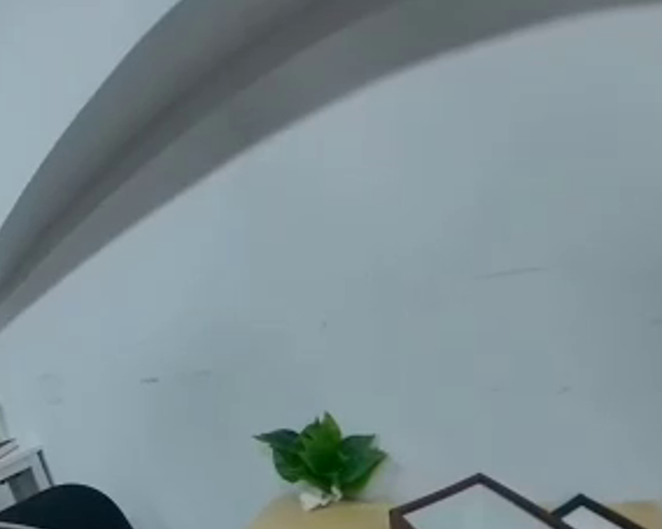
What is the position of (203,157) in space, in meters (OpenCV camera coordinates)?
(-0.208, -0.198, 0.621)

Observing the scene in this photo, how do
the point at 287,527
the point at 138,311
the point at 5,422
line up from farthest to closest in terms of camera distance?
the point at 5,422
the point at 138,311
the point at 287,527

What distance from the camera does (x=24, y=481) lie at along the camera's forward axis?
101.5cm

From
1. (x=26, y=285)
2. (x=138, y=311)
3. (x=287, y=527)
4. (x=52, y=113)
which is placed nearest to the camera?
(x=287, y=527)

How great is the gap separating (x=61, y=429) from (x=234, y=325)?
0.977 metres

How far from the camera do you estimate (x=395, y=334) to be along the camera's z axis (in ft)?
1.695

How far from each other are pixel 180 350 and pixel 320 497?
40.1 cm

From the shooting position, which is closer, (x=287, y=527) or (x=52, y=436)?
(x=287, y=527)

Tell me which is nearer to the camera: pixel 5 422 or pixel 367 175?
pixel 367 175

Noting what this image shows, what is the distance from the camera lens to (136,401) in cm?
73.7

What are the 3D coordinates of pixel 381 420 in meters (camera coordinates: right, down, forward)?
(0.087, 0.226, 0.522)

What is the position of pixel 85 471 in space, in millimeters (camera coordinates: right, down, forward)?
(-849, 720, 892)

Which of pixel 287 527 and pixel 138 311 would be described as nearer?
pixel 287 527

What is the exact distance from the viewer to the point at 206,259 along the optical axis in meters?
0.631

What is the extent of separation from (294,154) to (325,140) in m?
0.050

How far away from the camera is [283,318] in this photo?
58.0cm

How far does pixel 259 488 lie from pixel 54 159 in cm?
79.3

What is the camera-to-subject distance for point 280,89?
564 millimetres

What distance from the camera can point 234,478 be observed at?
0.629 meters

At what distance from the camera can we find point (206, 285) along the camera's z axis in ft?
2.080

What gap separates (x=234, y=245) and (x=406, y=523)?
483 mm

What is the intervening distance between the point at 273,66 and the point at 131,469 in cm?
102.7

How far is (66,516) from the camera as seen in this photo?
53.3 cm
